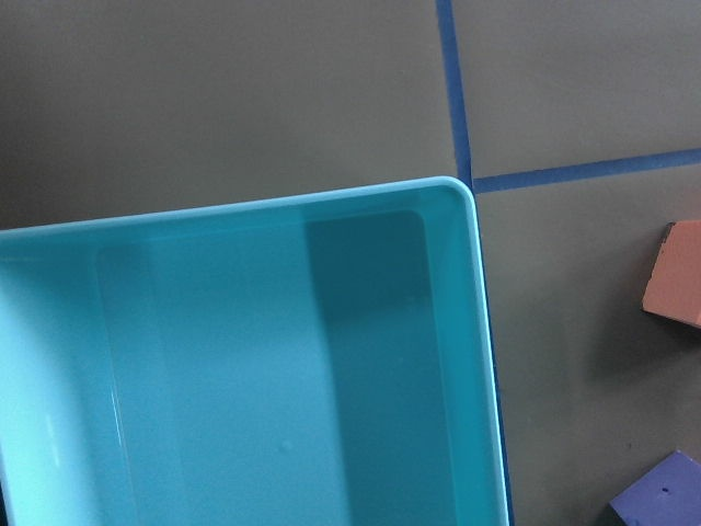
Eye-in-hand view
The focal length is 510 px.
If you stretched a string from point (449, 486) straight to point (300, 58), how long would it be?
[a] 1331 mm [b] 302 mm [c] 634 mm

b

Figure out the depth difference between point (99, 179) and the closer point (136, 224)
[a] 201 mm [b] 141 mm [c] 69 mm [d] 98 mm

d

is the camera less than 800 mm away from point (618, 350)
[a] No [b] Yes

b

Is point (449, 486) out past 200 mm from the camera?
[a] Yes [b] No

a

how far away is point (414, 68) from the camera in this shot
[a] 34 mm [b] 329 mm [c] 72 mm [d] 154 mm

b

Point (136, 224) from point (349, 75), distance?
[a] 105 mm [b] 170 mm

b

